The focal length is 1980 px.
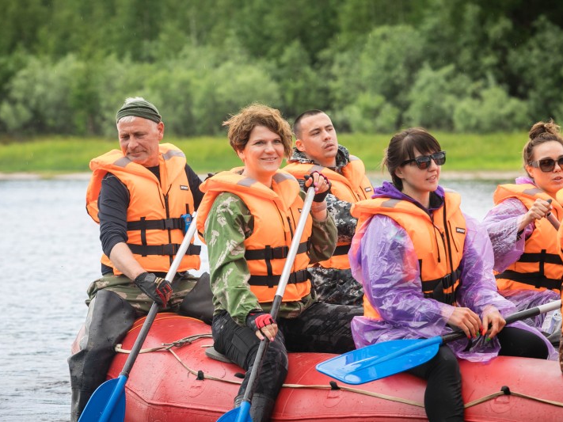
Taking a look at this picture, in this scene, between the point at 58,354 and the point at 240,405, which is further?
the point at 58,354

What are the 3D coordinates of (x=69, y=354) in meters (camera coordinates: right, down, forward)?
(-1.61, 1.09, 15.06)

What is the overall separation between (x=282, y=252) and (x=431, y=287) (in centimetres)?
86

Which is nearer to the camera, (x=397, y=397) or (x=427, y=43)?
(x=397, y=397)

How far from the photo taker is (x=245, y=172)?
784 cm

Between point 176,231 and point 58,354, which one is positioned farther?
point 58,354

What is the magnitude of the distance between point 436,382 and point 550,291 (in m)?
1.97

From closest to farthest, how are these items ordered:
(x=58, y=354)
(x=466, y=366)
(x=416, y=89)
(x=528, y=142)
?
(x=466, y=366) → (x=528, y=142) → (x=58, y=354) → (x=416, y=89)

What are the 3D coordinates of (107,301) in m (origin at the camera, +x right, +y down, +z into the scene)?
(-0.78, 0.40, 8.90)

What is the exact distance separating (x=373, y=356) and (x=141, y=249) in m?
2.50

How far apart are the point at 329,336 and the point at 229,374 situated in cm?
44

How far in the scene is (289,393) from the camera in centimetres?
740

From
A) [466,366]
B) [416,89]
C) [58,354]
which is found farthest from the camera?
[416,89]

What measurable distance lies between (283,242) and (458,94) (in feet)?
156

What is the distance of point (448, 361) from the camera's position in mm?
6697

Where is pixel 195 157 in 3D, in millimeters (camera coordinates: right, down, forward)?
(-2297, -1433, 52806)

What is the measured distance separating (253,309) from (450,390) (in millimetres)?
885

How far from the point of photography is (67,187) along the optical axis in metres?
52.8

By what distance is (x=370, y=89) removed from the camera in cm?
5857

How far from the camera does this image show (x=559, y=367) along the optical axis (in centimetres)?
670

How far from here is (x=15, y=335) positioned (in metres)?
16.9

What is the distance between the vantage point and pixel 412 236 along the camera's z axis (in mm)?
6951

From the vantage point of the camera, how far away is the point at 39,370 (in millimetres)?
13948
